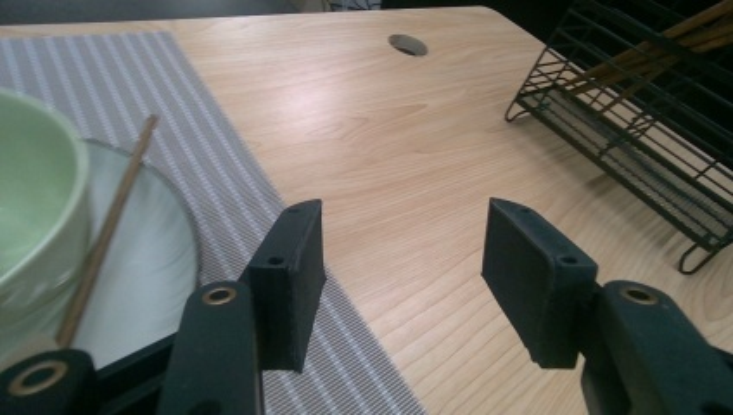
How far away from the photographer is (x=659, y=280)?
0.286 metres

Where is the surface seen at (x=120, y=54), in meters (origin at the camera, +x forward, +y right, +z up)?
(0.301, -0.200, 0.124)

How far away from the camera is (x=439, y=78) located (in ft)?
1.344

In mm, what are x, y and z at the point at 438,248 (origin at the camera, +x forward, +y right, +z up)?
(254, 48, -27)

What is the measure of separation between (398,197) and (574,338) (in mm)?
205

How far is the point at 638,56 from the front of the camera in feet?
0.931

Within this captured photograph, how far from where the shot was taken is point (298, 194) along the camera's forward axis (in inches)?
9.99

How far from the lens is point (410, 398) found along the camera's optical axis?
7.32 inches

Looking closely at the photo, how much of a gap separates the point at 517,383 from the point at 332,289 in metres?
0.115

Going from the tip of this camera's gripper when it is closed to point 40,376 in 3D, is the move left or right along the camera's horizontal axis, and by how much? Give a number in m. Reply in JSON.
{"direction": "left", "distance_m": 0.054}

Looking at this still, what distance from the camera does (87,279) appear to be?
148 millimetres

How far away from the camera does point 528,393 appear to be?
0.204 meters

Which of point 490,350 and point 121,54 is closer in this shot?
point 490,350

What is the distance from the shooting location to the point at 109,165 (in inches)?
7.66

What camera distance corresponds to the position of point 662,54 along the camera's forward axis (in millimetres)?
268

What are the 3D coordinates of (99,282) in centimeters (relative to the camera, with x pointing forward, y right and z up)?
(17.6, -12.7, -3.6)

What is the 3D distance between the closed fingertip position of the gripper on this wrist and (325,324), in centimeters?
10.8

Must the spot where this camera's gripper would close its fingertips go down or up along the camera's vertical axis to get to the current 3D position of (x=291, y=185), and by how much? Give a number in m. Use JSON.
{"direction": "up", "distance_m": 0.022}

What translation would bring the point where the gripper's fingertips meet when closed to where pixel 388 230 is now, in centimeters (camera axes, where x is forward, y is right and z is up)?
(14.0, 0.4, -0.8)

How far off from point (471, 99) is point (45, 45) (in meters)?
0.372

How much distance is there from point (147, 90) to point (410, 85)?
236 millimetres

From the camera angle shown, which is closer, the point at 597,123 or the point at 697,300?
the point at 697,300

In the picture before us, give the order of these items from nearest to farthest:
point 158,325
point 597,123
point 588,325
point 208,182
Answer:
point 588,325 → point 158,325 → point 208,182 → point 597,123

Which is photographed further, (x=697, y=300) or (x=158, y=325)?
(x=697, y=300)

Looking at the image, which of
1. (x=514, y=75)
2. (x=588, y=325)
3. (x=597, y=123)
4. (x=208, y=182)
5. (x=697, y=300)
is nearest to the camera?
(x=588, y=325)

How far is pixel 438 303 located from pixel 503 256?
0.142 meters

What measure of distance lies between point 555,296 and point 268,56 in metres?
0.349
